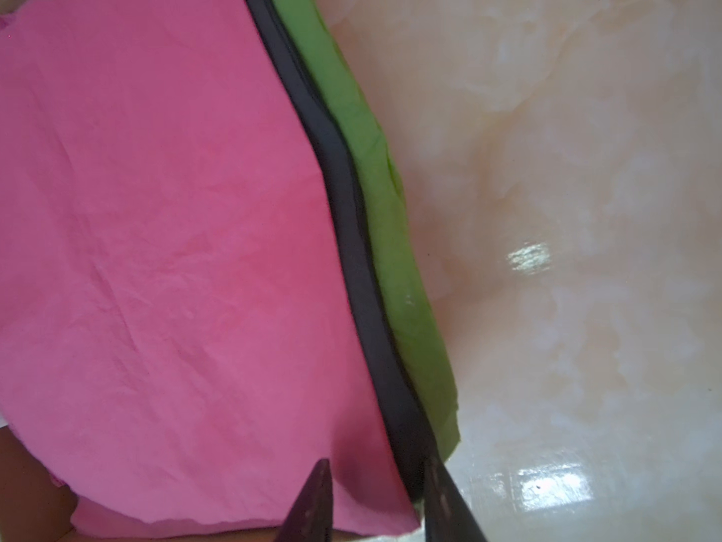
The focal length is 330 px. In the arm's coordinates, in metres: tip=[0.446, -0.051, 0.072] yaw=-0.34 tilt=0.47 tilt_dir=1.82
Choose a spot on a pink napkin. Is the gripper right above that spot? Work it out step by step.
Pink napkin: pixel (104, 154)
Going straight down, the gripper lands at: (375, 479)
Gap right in the image: about -0.100 m
Gap up in the image: about 0.092 m
Image right, in the arm's axes = (cos(yaw), sin(yaw)) = (cos(-0.34), sin(-0.34)) = (0.943, -0.333)
Image up, in the arm's axes = (-sin(yaw), cos(yaw)) = (0.333, 0.943)
Move = gap right * image right + gap up * image up = -0.100 * (0.943, -0.333) + 0.092 * (0.333, 0.943) = (-0.064, 0.120) m
New position = tip + move = (0.446, -0.051) + (-0.064, 0.120) = (0.382, 0.069) m
Distance to move = sqrt((-0.064)^2 + 0.120^2) = 0.136 m
Lined up (within 0.02 m)? 0.136 >= 0.02, so no
